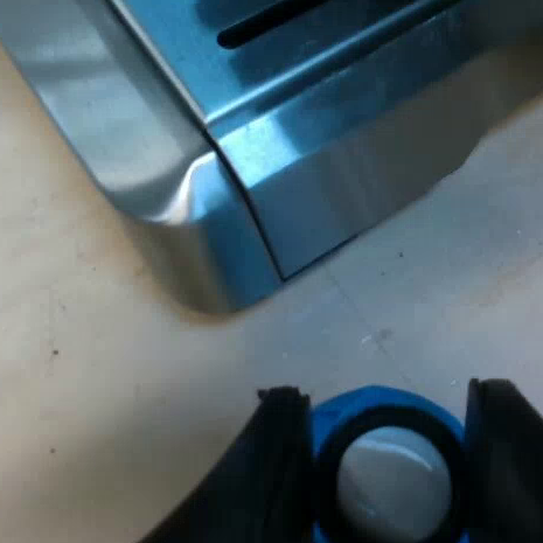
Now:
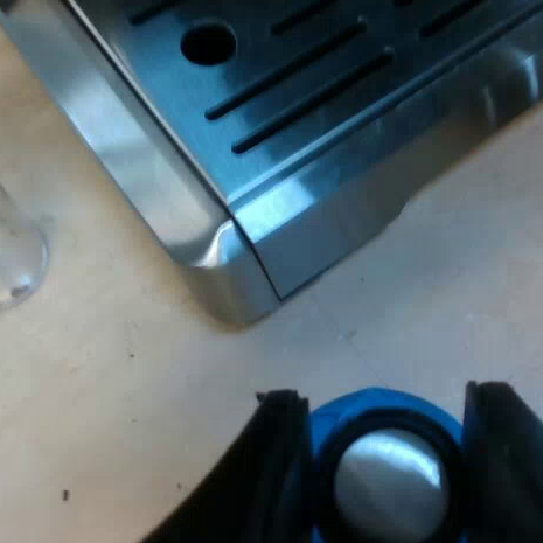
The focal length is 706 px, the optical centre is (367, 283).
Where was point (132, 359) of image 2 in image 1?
[55, 356]
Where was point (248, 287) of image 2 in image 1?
[235, 260]
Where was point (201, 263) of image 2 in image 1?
[161, 216]
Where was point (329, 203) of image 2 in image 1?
[370, 134]
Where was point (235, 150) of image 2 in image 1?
[223, 39]
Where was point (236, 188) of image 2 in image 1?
[222, 99]
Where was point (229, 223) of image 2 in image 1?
[209, 155]
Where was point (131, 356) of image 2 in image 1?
[54, 353]
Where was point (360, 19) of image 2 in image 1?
out of view
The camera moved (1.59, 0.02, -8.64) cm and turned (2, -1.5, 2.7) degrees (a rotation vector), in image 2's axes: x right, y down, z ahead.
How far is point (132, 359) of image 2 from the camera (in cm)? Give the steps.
Match in image 1: (55, 356)
Lens distortion: small
Corrected for the turn = (55, 356) rotated by (-2, 1.5, -2.7) degrees = (80, 394)
Disparity in x = 80 − 132 = -52 px
Pixels from centre = 80 − 367 = -287 px
Depth = (focal length × move right − pixels from centre × move ahead) ÷ disparity = (706 × 1.59 − (-287) × (-8.64)) ÷ (-52) = (1122.54 − 2479.68) ÷ (-52) = -1357.14 ÷ (-52) = 26.1 cm
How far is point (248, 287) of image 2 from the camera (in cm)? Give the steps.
Match in image 1: (235, 260)
Lens distortion: small
Corrected for the turn = (235, 260) rotated by (-2, 1.5, -2.7) degrees = (254, 290)
Disparity in x = 254 − 248 = 6 px, too small to triangulate
Estimated depth ≈ 24.2 cm
